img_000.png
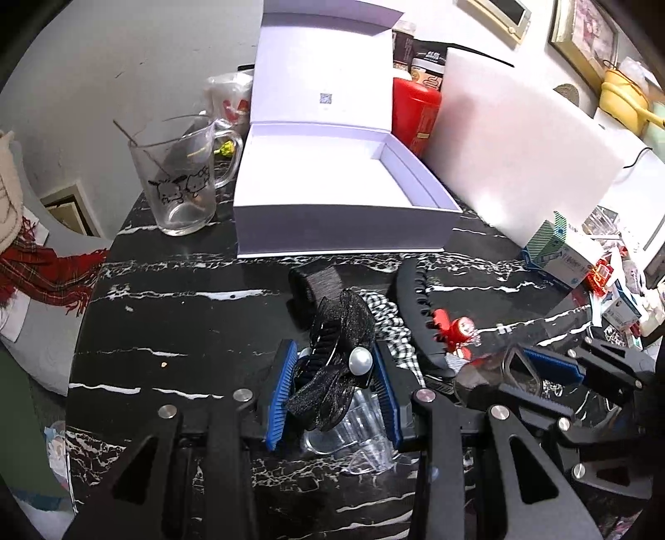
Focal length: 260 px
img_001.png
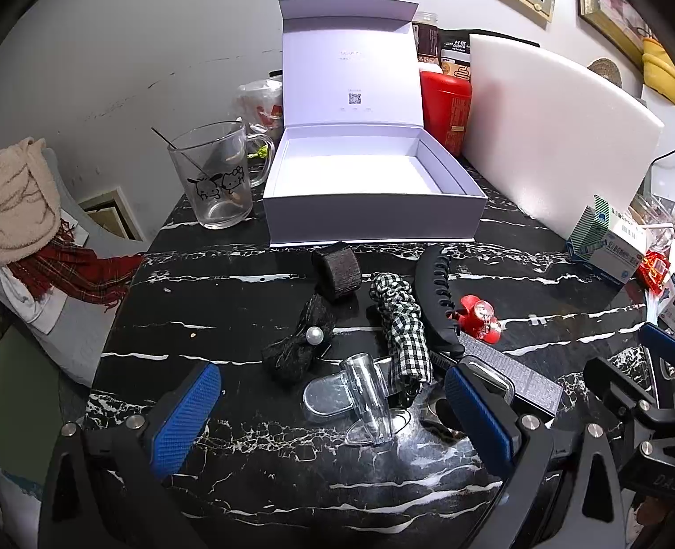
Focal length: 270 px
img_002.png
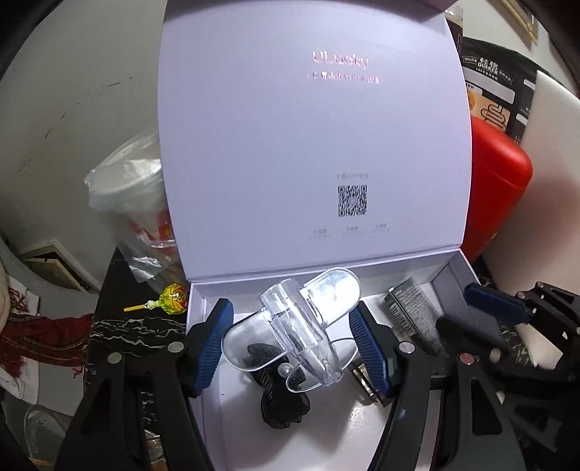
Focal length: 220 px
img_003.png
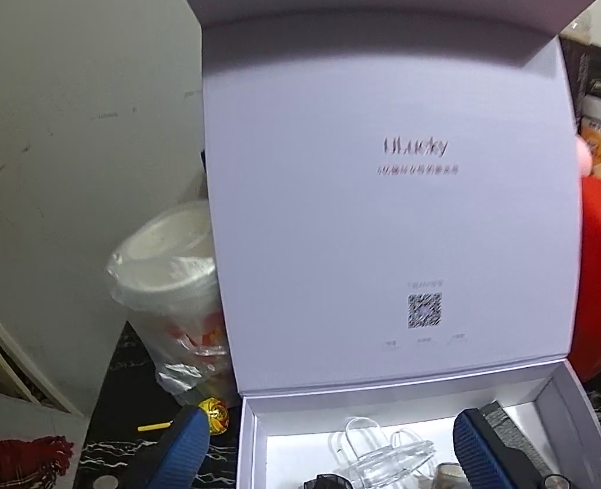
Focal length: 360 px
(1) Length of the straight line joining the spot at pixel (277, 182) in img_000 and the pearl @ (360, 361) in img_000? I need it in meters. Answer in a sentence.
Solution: The vector from the spot at pixel (277, 182) in img_000 to the pearl @ (360, 361) in img_000 has a length of 0.280 m.
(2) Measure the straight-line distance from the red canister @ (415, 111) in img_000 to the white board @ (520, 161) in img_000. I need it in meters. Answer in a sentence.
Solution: The red canister @ (415, 111) in img_000 and the white board @ (520, 161) in img_000 are 0.188 m apart.
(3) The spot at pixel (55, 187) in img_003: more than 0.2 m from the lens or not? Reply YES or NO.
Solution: YES.
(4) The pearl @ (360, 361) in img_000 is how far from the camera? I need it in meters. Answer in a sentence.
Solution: In camera coordinates, the pearl @ (360, 361) in img_000 has a depth of 0.096 m.
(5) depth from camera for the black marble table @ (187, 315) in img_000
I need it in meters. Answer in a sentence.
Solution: The range from the camera to the black marble table @ (187, 315) in img_000 is 0.184 m.
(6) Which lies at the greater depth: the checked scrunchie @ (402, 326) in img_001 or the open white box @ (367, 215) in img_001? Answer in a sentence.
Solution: Of the checked scrunchie @ (402, 326) in img_001 and the open white box @ (367, 215) in img_001, the more distant from the viewpoint is the open white box.
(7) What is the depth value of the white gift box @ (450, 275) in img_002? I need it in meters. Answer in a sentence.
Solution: The white gift box @ (450, 275) in img_002 appears at a camera distance of 0.167 m.
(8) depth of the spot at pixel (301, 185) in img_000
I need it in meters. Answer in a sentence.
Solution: The image puts the spot at pixel (301, 185) in img_000 at a depth of 0.314 m.
